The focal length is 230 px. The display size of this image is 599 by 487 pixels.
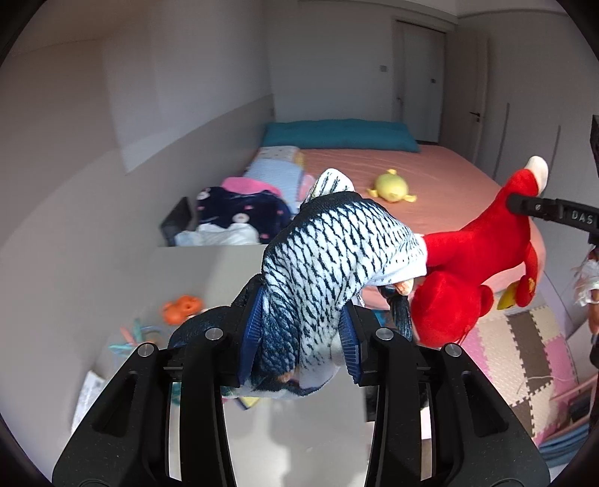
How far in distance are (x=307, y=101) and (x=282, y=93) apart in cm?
32.1

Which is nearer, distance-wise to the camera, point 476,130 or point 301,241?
point 301,241

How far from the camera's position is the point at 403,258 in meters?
0.11

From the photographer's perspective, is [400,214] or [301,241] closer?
[301,241]

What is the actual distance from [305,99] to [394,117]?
1226mm

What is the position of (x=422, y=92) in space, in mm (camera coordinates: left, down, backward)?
(-2118, -2539, -2979)

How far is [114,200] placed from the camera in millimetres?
387

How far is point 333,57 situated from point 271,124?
1.27m

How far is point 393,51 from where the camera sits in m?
2.02

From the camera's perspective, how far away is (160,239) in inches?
22.53

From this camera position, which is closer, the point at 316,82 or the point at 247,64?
the point at 247,64

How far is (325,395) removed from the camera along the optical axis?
0.27 m

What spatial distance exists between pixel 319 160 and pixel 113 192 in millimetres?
1493

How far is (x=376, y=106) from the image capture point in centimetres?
255.1

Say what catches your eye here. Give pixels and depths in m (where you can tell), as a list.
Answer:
- ring rattle (135, 337)
- white box (87, 393)
- white table (221, 270): 0.477 m
- blue-and-white plush fish (330, 258): 0.099 m

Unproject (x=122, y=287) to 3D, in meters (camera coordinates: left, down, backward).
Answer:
(0.408, 0.111, -0.404)

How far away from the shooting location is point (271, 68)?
2.19 meters

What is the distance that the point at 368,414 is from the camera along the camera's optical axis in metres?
0.24
